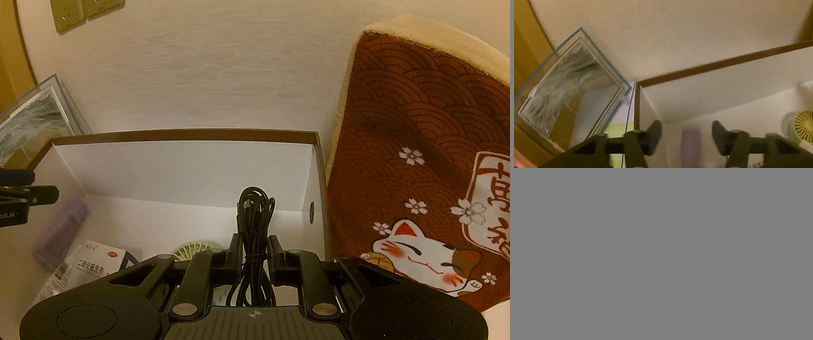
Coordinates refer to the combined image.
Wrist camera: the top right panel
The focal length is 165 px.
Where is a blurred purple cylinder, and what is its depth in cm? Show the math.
Position in the image: (690, 147)
Edge pixels: (680, 146), (701, 147)
Size in the image = √((701 - 680)² + (147 - 146)²) = 21 px
Physical size ≈ 3.3 cm
Distance from the camera = focal length × physical size / size in the image = 165 × 3.3 / 21 = 25.9 cm
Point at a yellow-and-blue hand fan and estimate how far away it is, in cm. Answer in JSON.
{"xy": [808, 125], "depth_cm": 20.1}
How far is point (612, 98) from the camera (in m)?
0.320
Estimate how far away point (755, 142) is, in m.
0.087
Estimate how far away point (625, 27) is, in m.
0.296
